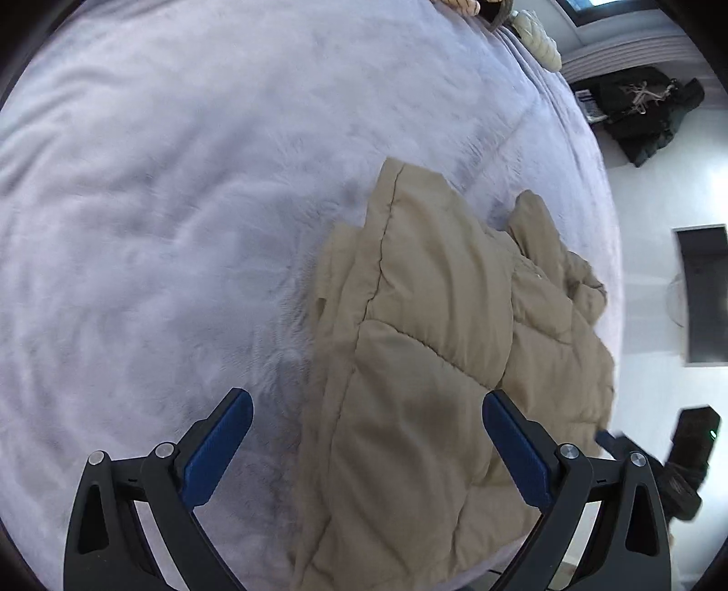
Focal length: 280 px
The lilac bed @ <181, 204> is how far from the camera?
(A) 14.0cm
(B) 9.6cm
(A)
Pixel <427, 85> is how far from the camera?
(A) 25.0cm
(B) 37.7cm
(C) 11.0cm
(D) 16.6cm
(A)
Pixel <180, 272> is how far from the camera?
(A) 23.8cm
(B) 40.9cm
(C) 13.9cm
(C)
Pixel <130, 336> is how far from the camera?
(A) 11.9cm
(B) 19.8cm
(A)
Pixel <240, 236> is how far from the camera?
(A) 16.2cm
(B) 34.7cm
(A)
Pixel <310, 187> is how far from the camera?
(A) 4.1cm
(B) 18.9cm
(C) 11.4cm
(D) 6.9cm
(B)
